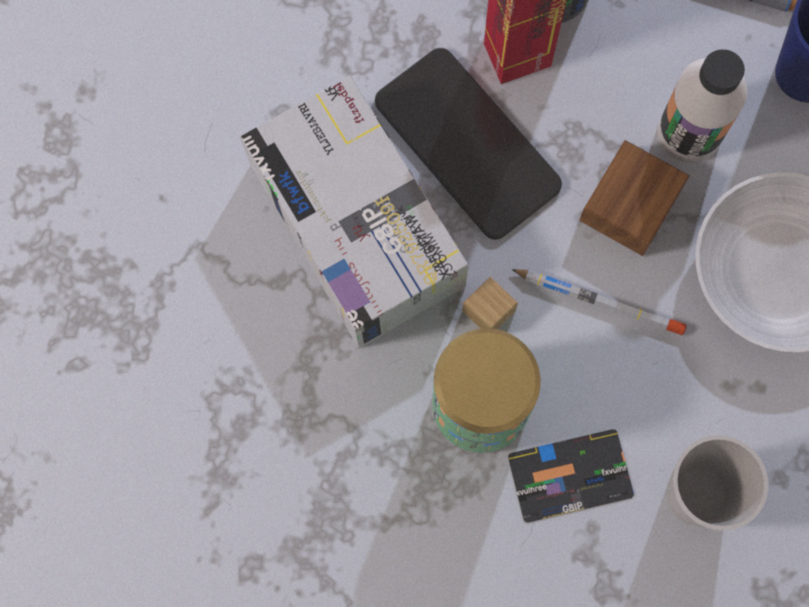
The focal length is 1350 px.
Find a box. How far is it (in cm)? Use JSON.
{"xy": [355, 211], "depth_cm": 100.8}
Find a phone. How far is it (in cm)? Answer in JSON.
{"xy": [468, 143], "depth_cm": 108.2}
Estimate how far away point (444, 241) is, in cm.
100.2
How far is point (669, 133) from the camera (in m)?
1.057
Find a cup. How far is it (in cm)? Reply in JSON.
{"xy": [717, 484], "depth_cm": 102.0}
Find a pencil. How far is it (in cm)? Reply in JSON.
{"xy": [602, 301], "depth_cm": 104.9}
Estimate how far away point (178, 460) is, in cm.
103.3
